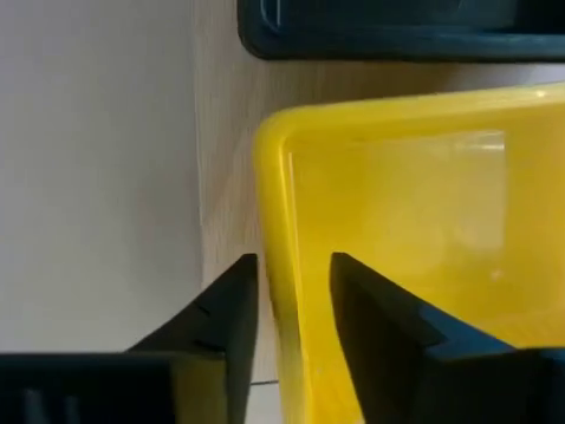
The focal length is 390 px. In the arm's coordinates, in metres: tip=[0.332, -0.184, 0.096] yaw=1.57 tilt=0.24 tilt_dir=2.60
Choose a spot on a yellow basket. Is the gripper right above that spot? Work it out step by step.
Yellow basket: at (475, 188)
Where the gripper would land: (264, 217)
Gap right in the image ≈ 0.083 m
Gap up in the image ≈ 0.020 m
Image right, in the arm's axes = (cos(yaw), sin(yaw)) = (cos(1.57), sin(1.57)) = (0.001, 1.000)
Image up, in the arm's axes = (-sin(yaw), cos(yaw)) = (-1.000, 0.001)
Move = gap right × image right + gap up × image up = 0.083 × (0.001, 1.000) + 0.020 × (-1.000, 0.001) = (-0.020, 0.083) m
New position = tip + move = (0.332, -0.184) + (-0.020, 0.083) = (0.312, -0.101) m
Distance to move = √((-0.020)² + 0.083²) = 0.085 m
Lined up (within 0.02 m)? 0.085 ≥ 0.02, so no
